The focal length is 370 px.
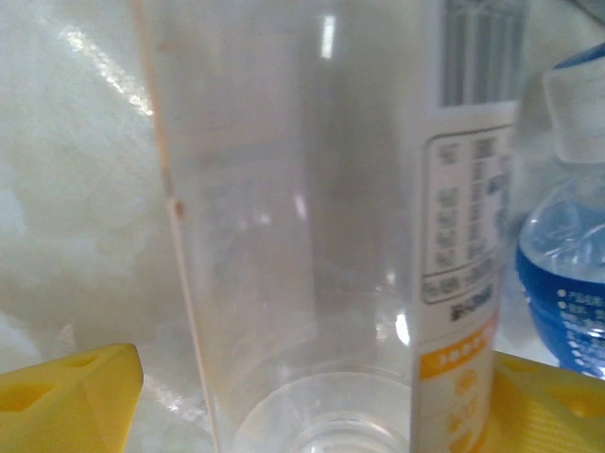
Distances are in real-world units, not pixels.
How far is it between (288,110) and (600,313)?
0.271ft

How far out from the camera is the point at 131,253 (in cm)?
9.5

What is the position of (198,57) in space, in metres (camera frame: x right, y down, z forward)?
(-0.023, -0.040, 0.086)

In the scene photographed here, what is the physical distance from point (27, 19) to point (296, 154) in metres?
0.065

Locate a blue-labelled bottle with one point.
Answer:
[567,302]

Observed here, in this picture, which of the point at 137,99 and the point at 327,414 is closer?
the point at 137,99

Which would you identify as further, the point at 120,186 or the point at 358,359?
the point at 358,359

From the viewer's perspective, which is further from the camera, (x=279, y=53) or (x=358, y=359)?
(x=358, y=359)

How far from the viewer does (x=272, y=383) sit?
0.368 ft

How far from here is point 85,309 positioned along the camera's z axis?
9.7 centimetres

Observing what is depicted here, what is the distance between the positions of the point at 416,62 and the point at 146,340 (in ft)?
0.339

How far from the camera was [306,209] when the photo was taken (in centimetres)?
10.1

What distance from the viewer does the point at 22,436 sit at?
5.6 cm

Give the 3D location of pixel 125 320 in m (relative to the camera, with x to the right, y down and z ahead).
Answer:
(-0.046, 0.025, 0.100)

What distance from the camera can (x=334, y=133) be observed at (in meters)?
0.096

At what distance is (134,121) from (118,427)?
71 millimetres

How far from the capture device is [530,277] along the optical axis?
0.093 meters

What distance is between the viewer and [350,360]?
0.115m
